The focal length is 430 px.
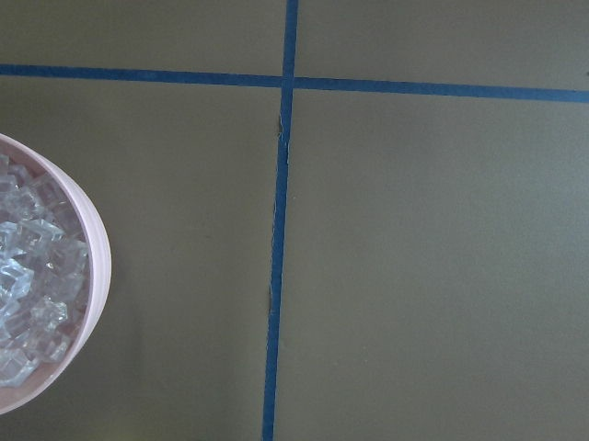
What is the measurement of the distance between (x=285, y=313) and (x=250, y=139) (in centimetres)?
15.8

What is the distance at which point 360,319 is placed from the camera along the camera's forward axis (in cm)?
37.8

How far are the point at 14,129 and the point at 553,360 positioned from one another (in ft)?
1.715

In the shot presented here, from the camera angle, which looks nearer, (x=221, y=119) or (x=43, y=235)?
(x=43, y=235)

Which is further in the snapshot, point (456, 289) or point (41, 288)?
point (456, 289)

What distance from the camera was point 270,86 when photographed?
1.231ft

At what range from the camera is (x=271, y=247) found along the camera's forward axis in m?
0.378

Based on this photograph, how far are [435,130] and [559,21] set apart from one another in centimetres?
14.3

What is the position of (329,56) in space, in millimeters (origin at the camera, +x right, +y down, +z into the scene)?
(29, -143, 374)

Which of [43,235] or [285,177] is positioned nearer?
[43,235]

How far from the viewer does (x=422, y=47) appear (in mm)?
372

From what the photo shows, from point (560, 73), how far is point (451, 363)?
27.2cm

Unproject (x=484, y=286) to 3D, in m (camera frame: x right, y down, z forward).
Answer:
(0.167, 0.059, 0.376)

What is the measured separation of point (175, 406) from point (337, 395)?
0.478ft

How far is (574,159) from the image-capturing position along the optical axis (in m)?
0.372

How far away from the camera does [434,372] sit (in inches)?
14.88

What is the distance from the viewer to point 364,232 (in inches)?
14.83

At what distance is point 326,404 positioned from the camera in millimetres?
380

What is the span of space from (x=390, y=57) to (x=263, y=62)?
0.366 feet

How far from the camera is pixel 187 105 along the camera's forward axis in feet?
1.235

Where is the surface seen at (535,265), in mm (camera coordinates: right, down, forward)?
(211, 41, 375)
